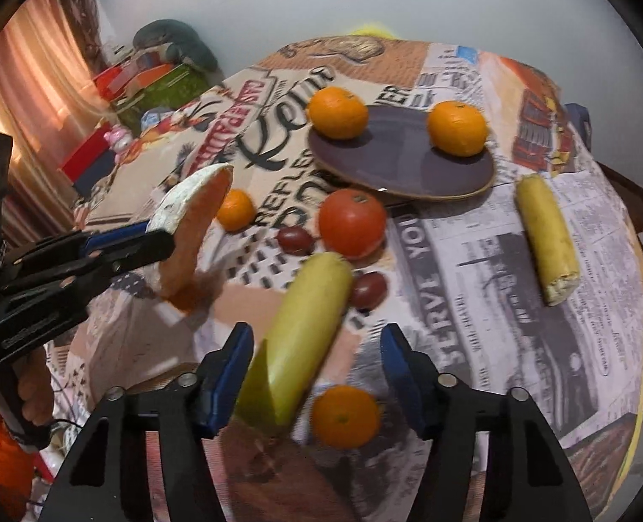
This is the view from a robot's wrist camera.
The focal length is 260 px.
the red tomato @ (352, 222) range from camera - 16.0 cm
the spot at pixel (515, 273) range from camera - 15.9 cm
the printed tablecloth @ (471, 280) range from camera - 16.2 cm
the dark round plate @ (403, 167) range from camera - 22.9 cm
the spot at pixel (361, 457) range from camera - 10.9 cm
